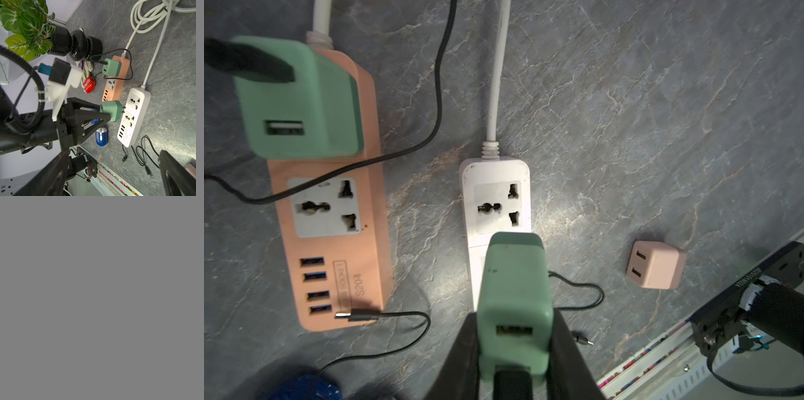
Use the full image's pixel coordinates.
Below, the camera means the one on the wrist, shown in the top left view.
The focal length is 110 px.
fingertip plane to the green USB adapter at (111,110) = 13.2cm
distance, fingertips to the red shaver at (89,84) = 39.3cm
